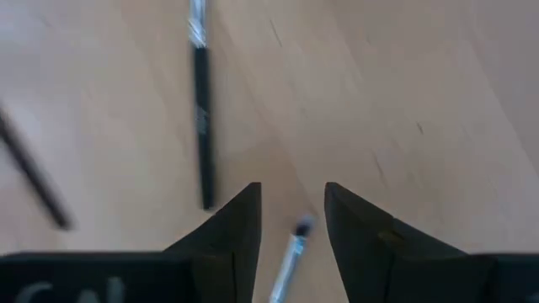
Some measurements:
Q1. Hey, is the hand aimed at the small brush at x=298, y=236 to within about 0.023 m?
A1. No

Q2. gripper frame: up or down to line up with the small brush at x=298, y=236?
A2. Down

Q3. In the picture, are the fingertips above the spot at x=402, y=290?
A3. Yes

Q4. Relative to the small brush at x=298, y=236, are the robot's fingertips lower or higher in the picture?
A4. Higher

